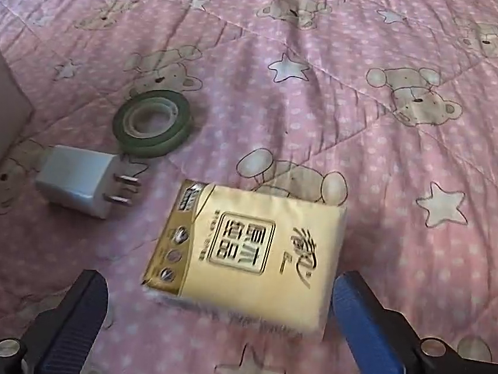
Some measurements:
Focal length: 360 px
[request] Which one's nearer, the tape roll or the yellow packet?
[a] the tape roll
[b] the yellow packet
[reply] b
[request] I'm about to grab the tape roll. How wide is it?
[a] 9 cm
[b] 1 cm
[c] 5 cm
[d] 3 cm
[reply] c
